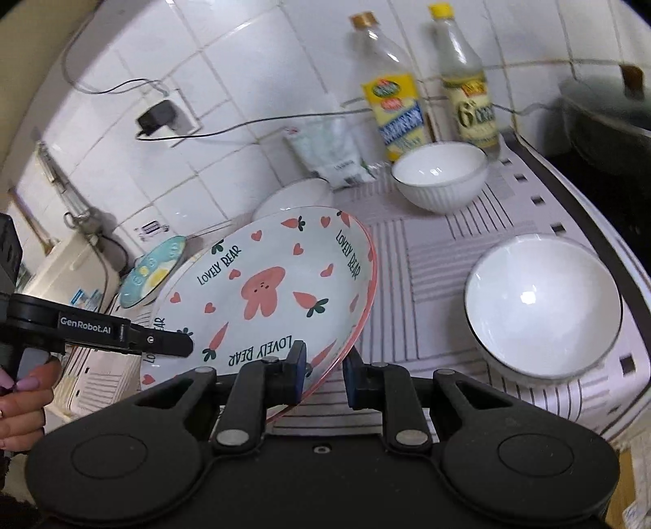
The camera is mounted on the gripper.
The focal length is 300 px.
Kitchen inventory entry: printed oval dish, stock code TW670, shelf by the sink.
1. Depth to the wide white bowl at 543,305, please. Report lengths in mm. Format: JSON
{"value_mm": 192}
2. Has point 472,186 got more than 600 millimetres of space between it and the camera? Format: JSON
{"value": false}
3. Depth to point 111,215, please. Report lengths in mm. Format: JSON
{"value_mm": 644}
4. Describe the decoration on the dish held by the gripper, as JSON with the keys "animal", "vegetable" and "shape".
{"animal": "bunny", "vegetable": "carrots", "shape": "hearts"}
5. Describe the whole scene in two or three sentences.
A black gripper is holding a decorated dish with a red rim over a patterned kitchen counter. White bowls and two bottles with yellow labels stand on the counter, with a dark lidded pot off to the right. The wall behind is covered in white tiles, and a hand is visible at the left edge.
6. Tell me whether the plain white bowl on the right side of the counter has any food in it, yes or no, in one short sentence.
No, that bowl is empty.
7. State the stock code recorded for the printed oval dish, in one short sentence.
The stock code is TW670.
